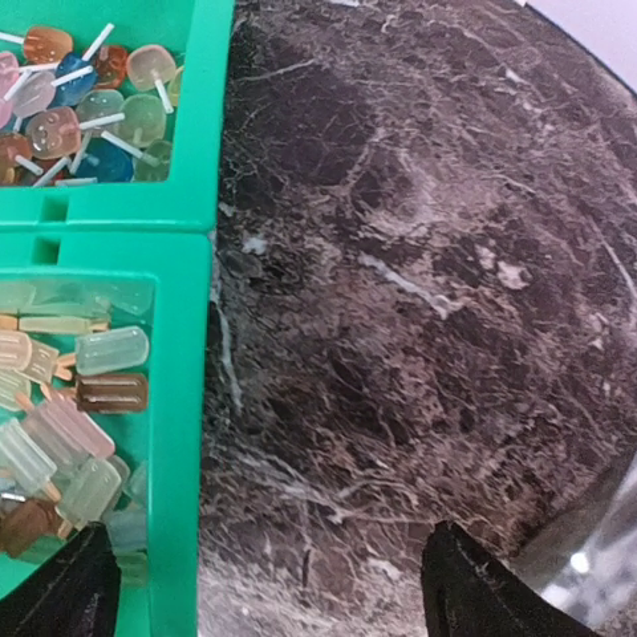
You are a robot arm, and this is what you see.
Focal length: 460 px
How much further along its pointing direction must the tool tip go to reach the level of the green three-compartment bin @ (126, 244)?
2.4 cm
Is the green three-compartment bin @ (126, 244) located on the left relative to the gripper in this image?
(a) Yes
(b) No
a
